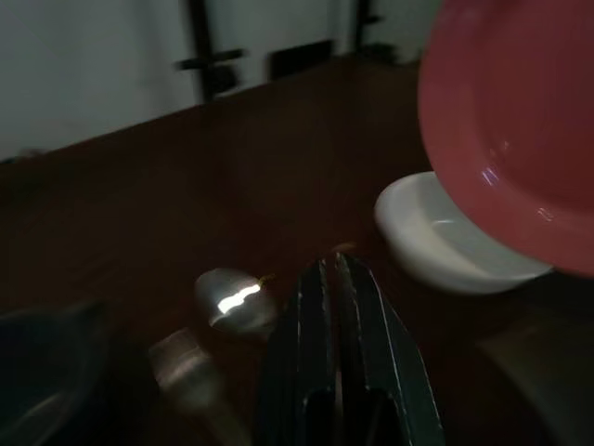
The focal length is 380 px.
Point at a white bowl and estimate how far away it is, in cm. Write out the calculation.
Location: (440, 246)
Edge pixels: (383, 191), (505, 289)
Apparent span = √((505 - 383)² + (289 - 191)²) = 156 px
Real span ≈ 12.6 cm
Distance from the camera = focal length × real span / apparent span = 380 × 12.6 / 156 = 30.7 cm
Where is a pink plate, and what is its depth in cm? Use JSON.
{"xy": [506, 98], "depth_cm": 23.2}
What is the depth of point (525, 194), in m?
0.239
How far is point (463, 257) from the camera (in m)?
0.306
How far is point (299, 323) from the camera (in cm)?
7.9
